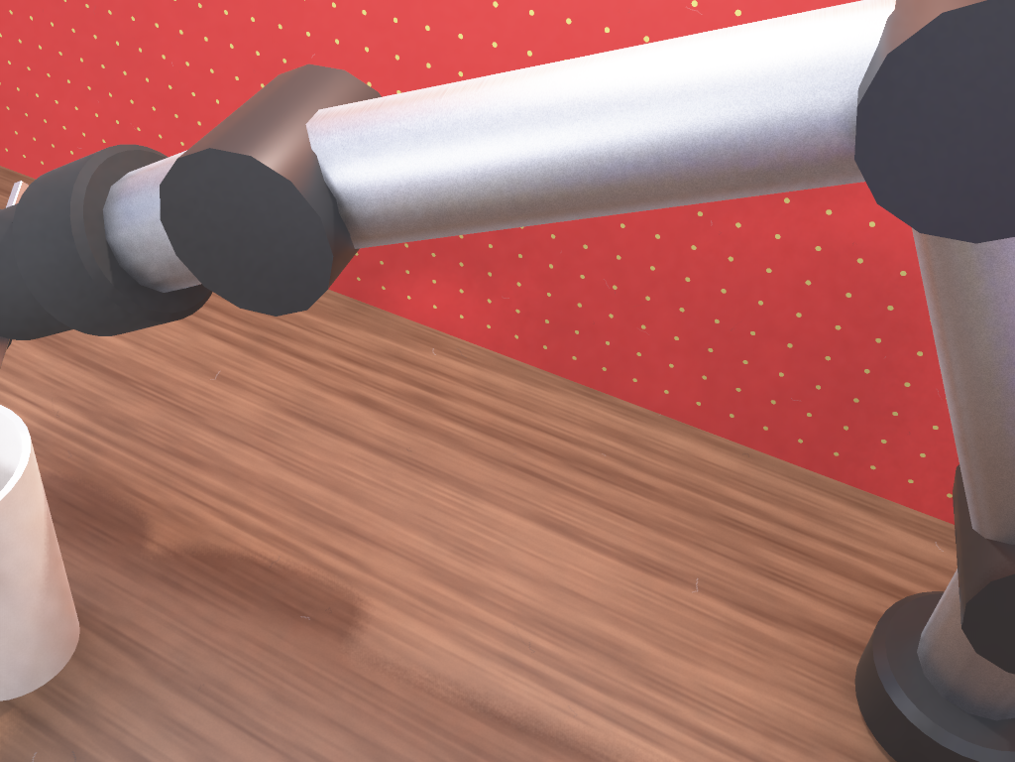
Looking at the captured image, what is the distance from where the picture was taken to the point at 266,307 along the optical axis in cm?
31.6

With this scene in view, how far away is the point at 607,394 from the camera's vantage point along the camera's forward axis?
1.812 feet

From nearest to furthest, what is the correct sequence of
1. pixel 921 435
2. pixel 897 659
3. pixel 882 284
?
pixel 897 659 → pixel 882 284 → pixel 921 435

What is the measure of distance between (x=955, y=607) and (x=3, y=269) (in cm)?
38.6

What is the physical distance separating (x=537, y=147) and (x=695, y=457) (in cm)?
28.9

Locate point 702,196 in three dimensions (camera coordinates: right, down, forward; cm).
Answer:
(5.5, -5.2, 26.6)

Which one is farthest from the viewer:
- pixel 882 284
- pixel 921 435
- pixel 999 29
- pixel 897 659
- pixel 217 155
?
pixel 921 435

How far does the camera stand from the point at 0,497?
0.332 meters

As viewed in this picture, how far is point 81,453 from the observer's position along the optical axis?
1.653ft

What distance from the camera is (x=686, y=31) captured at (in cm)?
40.5

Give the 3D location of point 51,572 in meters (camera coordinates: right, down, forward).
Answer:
(-0.183, 0.077, 0.378)

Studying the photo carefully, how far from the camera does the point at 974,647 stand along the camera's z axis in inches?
12.90

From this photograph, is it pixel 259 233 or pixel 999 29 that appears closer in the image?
pixel 999 29

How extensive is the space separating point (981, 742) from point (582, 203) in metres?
0.260

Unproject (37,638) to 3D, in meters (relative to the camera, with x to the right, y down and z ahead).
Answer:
(-0.191, 0.105, 0.383)

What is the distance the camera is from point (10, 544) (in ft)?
1.131

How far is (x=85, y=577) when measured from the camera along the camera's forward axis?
444 mm

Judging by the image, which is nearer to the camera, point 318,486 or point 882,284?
point 882,284

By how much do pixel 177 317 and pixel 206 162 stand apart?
0.097 metres

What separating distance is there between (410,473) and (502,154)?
26.3cm

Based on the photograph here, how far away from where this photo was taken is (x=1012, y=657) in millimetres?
325

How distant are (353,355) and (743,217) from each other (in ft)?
0.820
